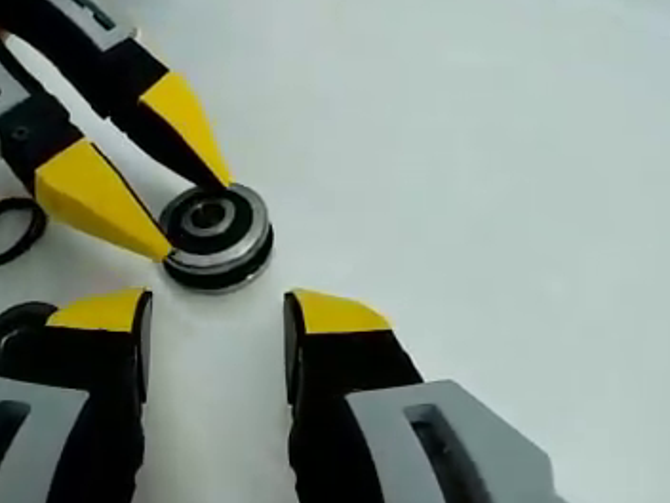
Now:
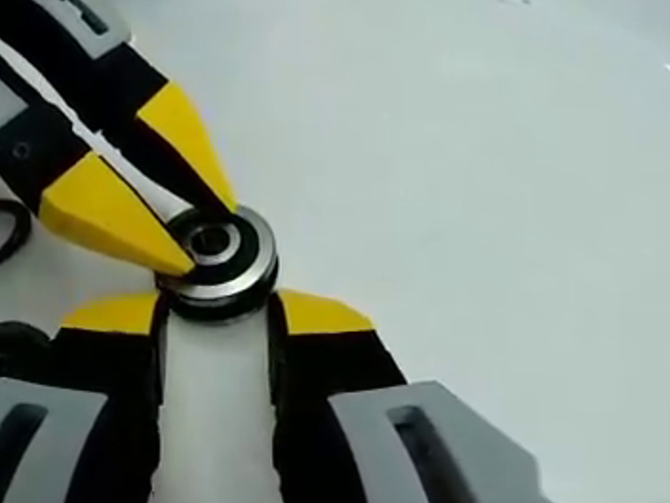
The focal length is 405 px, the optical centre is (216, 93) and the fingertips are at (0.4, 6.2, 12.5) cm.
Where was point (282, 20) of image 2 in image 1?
[278, 12]
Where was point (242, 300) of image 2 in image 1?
[238, 268]
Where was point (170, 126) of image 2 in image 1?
[171, 110]
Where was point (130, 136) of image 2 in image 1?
[134, 119]
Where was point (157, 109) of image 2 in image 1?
[159, 94]
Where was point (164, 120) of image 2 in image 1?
[166, 104]
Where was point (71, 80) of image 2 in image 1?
[81, 71]
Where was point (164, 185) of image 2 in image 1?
[166, 164]
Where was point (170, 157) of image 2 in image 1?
[171, 137]
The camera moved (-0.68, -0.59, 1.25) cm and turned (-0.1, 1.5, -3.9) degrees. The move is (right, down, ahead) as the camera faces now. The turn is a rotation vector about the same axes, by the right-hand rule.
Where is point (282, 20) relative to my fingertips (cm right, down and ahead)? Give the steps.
Same point in image 1: (278, 12)
Lens distortion: small
Without the rotation = (278, 12) rotated by (0.1, -1.5, 3.9) degrees = (273, 16)
Disparity in x = 273 - 282 = -9 px, too small to triangulate
Depth: about 34.5 cm
Right of the camera: about 5.7 cm
Down from the camera: about -6.4 cm
Offset = (right, down, depth) - fingertips = (5.7, -6.4, 34.5) - (0.4, 6.2, 12.5) = (5.3, -12.6, 22.0) cm
Between the fingers? no
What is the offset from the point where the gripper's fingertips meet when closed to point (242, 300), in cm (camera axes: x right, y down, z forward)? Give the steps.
Same point in image 1: (238, 268)
Lens distortion: too large to triangulate
Depth: about 11.4 cm
Right of the camera: about 0.8 cm
Down from the camera: about 6.4 cm
Offset = (right, down, depth) - fingertips = (0.8, 6.4, 11.4) - (0.4, 6.2, 12.5) = (0.4, 0.2, -1.1) cm
Between the fingers? yes
